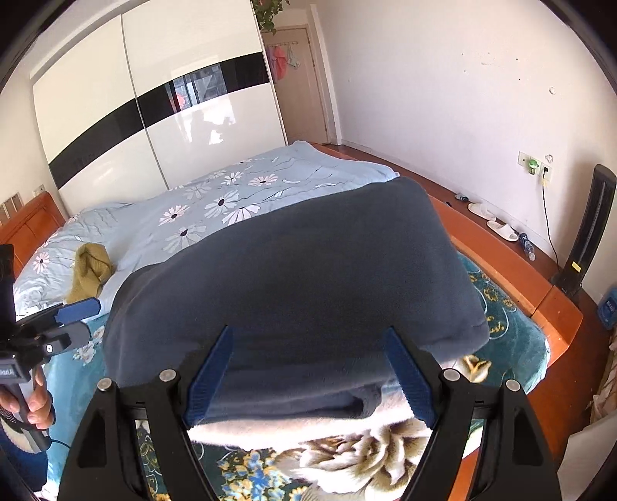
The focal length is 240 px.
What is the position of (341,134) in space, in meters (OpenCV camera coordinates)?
(0.469, -1.819, 2.926)

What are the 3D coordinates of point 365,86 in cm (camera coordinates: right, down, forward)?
(58.8, -183.4, 187.7)

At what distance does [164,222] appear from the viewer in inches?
35.68

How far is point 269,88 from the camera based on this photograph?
1.40 m

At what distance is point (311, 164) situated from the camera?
925 mm

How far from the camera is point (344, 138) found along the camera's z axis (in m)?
2.91

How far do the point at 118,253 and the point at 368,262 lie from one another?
3.611ft

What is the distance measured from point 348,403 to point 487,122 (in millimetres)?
1636

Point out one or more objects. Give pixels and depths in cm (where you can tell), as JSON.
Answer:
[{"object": "dark grey-blue fleece garment", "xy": [292, 278], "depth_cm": 17.4}, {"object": "olive garment", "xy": [86, 270]}, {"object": "light blue daisy quilt", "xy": [231, 200], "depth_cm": 84.6}, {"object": "black tower appliance", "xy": [590, 231]}]

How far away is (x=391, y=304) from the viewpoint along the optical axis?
0.16 meters

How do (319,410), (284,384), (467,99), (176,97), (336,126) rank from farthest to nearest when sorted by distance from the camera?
(336,126), (176,97), (467,99), (319,410), (284,384)

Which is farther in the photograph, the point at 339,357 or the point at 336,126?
the point at 336,126

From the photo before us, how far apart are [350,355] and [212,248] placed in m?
0.15

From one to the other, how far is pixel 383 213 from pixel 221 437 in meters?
0.28

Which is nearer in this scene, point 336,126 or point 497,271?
point 497,271

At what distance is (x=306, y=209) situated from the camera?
0.23 m

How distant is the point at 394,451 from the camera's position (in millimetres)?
224

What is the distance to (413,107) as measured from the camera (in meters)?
1.48
